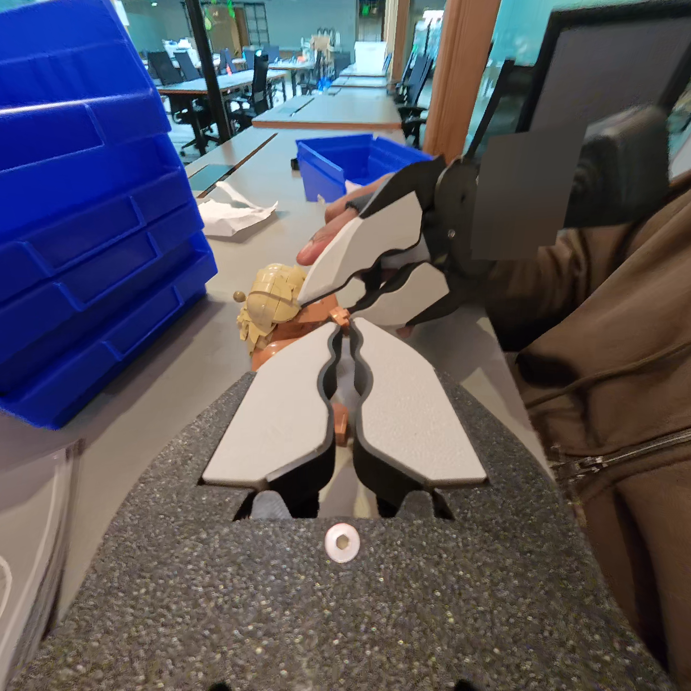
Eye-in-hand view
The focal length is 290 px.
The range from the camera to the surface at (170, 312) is 26.9 centimetres.
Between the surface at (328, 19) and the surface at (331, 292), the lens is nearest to the surface at (331, 292).
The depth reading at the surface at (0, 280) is 15.5 centimetres.
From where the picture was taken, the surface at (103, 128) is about 18.6 centimetres away.
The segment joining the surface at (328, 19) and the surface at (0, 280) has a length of 714.4 centimetres.
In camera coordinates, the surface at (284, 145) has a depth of 118.2 centimetres.
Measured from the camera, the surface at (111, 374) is 24.3 centimetres away.
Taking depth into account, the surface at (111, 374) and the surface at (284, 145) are 126.0 centimetres apart.
